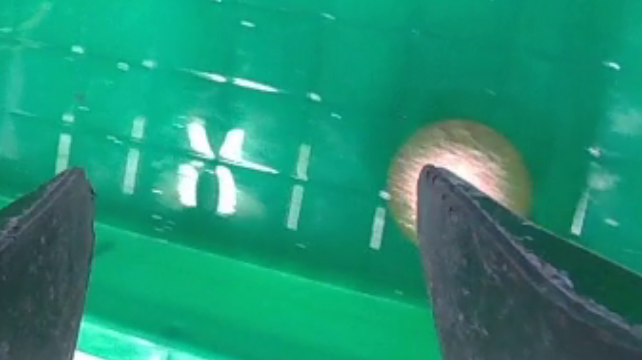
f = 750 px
Reading the camera's view from left to right, is the gripper reached before the ribbed gold ball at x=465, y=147?
(A) yes
(B) no
=> (A)
If you stood where the camera is, facing the same way, which way, left or right, would you turn your head to look straight at the ribbed gold ball?
(A) right
(B) left
=> (A)
